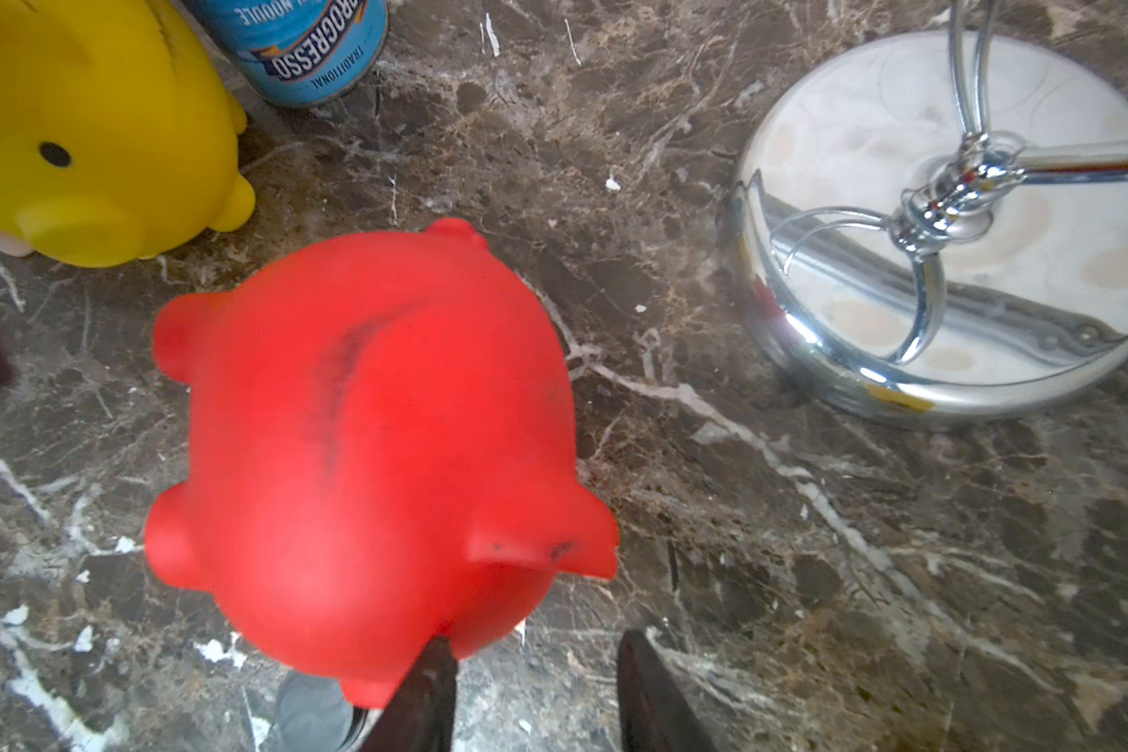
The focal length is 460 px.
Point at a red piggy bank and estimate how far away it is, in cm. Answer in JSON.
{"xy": [381, 514], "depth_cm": 8.8}
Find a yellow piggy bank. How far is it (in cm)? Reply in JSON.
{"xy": [74, 120], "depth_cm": 15.4}
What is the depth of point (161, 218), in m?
0.188
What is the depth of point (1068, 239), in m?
0.151
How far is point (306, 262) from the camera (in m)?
0.102
